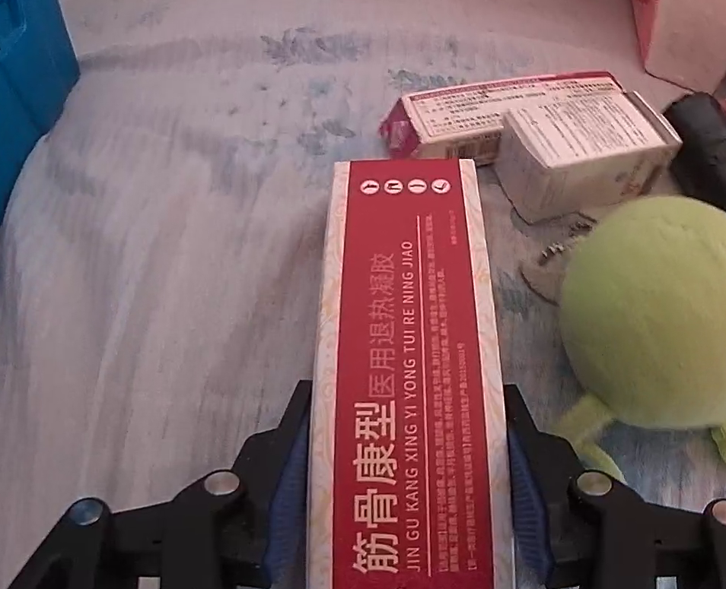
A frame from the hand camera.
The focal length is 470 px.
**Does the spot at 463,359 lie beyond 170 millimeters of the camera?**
Nope

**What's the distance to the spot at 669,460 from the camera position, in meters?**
The depth is 0.109 meters.

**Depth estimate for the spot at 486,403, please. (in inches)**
Approximately 3.9 inches.

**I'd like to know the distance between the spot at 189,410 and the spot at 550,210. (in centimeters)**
Roughly 13.2 centimeters in a straight line.

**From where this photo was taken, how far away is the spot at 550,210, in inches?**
Estimated at 5.8 inches.

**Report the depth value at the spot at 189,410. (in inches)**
It's 5.1 inches away.

